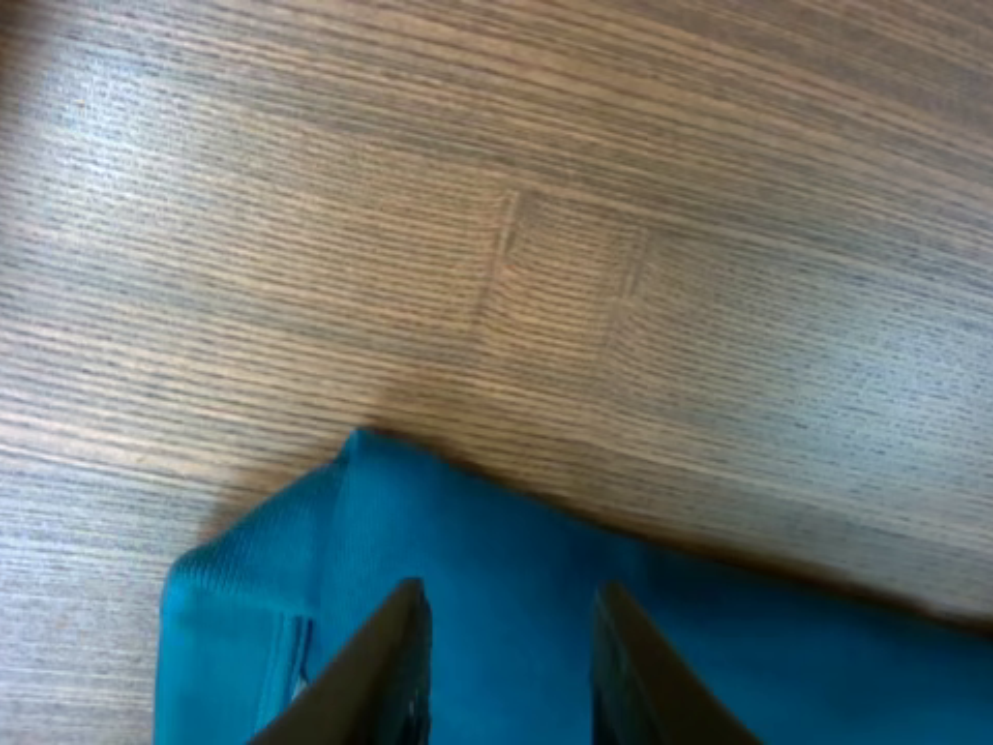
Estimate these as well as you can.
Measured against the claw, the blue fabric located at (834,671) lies right.
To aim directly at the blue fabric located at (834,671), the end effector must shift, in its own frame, down.
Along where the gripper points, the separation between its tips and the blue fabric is 7.2 cm.
